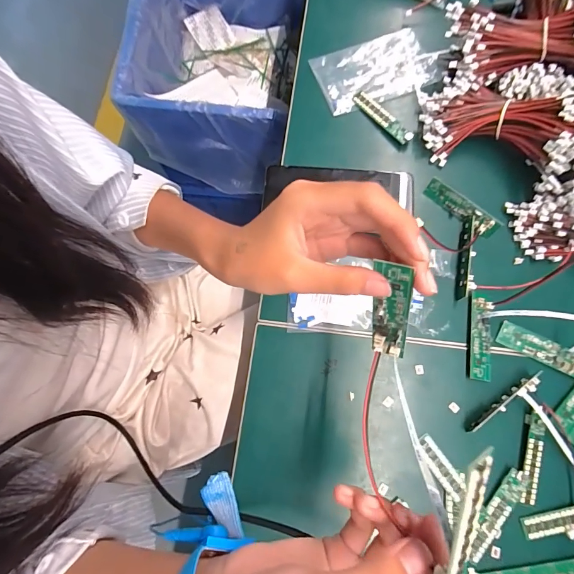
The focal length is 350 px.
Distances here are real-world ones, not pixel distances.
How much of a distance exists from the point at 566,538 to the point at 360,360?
0.22 metres

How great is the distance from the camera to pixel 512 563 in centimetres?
27.8

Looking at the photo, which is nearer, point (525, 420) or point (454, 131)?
point (525, 420)

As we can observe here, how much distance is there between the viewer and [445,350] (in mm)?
326

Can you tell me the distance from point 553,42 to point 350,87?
201 mm

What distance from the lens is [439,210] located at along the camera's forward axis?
36.6 cm

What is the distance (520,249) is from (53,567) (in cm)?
47.2

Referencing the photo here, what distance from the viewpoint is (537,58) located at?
0.34 meters

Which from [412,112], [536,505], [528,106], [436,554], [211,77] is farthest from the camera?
[211,77]

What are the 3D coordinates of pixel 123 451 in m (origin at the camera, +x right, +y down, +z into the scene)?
(-0.190, 0.193, 0.430)

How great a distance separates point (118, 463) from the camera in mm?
429

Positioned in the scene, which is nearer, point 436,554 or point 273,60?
point 436,554

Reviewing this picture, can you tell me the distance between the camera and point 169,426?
421mm

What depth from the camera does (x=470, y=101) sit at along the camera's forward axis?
1.131 ft

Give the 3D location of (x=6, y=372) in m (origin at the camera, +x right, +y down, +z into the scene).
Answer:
(-0.191, 0.058, 0.258)

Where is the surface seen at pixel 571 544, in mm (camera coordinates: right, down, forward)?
(239, 216, 277)

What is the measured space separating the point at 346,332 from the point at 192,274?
0.840 feet

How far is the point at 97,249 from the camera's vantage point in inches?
10.35

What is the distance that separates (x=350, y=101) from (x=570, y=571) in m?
0.49

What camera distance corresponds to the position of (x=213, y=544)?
8.17 inches

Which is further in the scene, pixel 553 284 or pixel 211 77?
pixel 211 77

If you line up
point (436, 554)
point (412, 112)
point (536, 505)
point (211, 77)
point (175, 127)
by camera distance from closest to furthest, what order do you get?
point (436, 554) < point (536, 505) < point (412, 112) < point (175, 127) < point (211, 77)

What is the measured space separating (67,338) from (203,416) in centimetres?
18.4
